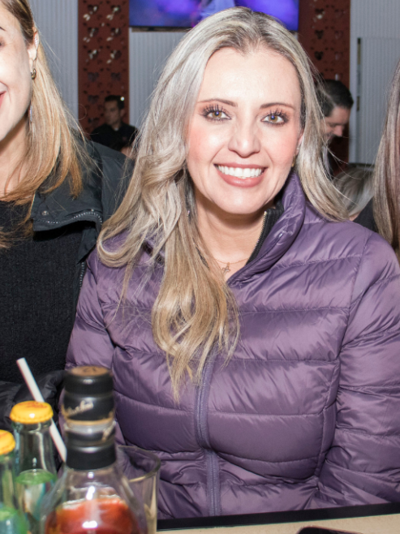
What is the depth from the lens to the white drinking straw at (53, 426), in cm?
85.6
